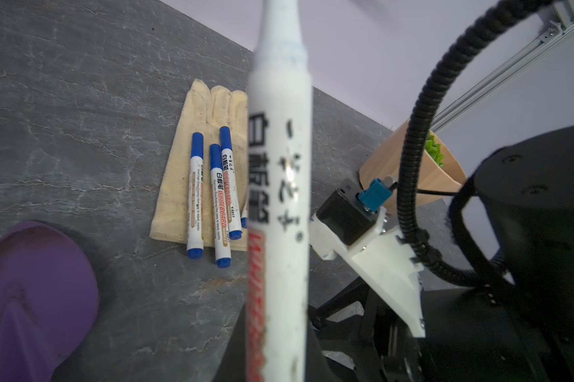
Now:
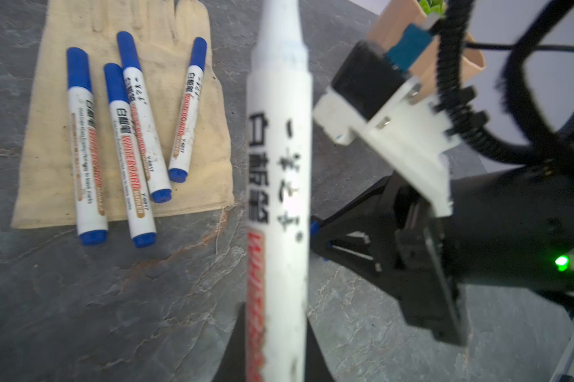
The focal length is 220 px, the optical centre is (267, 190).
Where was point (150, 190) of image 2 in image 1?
[230, 229]
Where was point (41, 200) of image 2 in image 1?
[166, 222]
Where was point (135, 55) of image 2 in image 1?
[230, 141]
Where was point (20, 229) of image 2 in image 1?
[151, 238]
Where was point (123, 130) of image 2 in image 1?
[219, 187]
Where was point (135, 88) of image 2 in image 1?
[229, 161]
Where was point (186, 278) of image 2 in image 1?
[241, 299]
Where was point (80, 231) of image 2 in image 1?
[189, 247]
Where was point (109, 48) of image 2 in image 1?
[213, 133]
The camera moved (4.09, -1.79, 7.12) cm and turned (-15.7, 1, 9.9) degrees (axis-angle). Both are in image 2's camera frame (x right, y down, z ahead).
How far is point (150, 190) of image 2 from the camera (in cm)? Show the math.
Match in image 1: (230, 229)
Lens distortion: small
With the camera's turn undone = (230, 229) rotated by (15.7, -1, -9.9) degrees = (229, 175)
Shift in x = 229 - 150 = 79 px
Pixels from centre = 229 - 267 = -38 px
Depth = (focal length * move right - pixels from centre * move ahead) / shift = (220 * 4.09 - (-38) * 7.12) / 79 = (899.8 - (-270.56)) / 79 = 1170.36 / 79 = 14.8 cm
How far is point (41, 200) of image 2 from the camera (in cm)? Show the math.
Match in image 1: (166, 222)
Lens distortion: small
With the camera's turn undone = (166, 222) rotated by (15.7, -1, -9.9) degrees = (164, 179)
Shift in x = 164 - 41 = 123 px
Pixels from centre = 164 - 267 = -103 px
Depth = (focal length * move right - pixels from centre * move ahead) / shift = (220 * 4.09 - (-103) * 7.12) / 123 = (899.8 - (-733.36)) / 123 = 1633.16 / 123 = 13.3 cm
